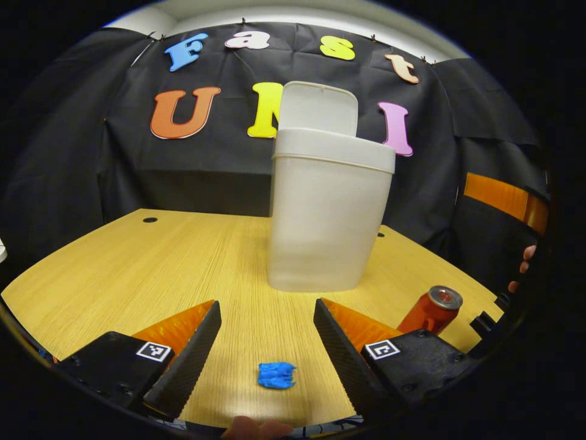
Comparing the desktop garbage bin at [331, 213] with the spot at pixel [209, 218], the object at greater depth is the spot at pixel [209, 218].
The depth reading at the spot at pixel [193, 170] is 0.608 meters.
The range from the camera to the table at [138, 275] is 0.251 meters.
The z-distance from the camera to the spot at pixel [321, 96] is 0.362 meters.
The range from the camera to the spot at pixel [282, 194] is 0.256 meters.
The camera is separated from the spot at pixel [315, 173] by 0.242 meters.
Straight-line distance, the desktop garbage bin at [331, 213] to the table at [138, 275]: 0.347 meters.
